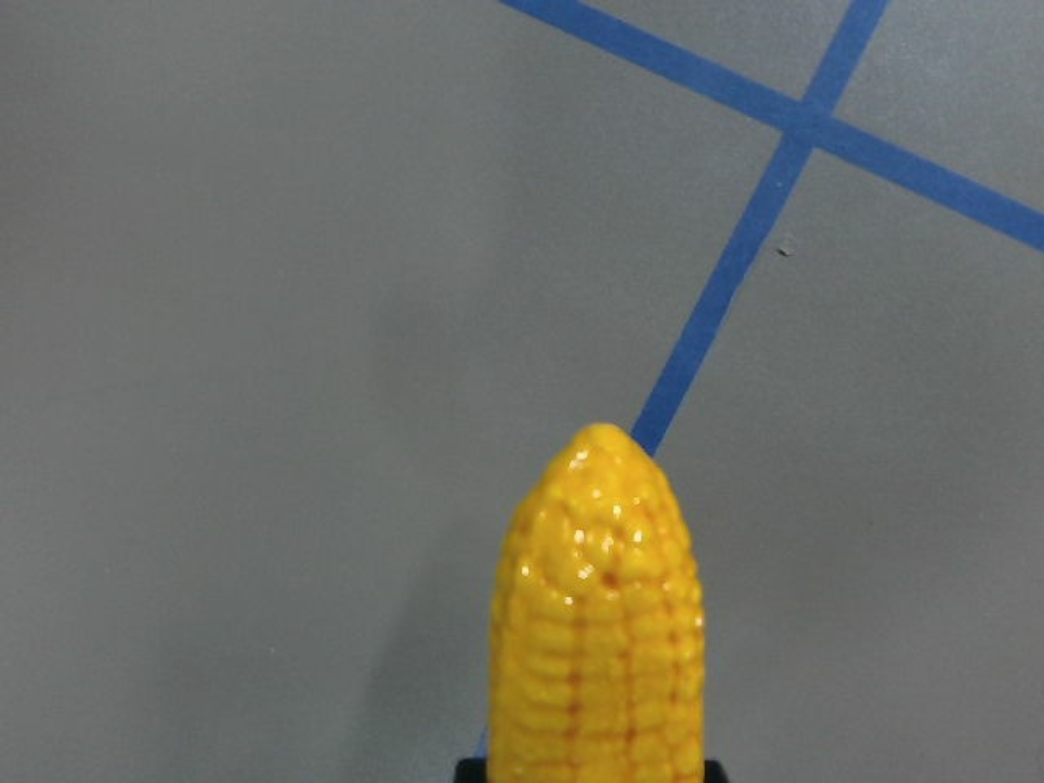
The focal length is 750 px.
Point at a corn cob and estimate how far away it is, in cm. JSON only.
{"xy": [596, 635], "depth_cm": 12.8}
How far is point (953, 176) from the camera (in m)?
0.23
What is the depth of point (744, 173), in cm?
23.5
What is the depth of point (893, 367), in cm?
23.5
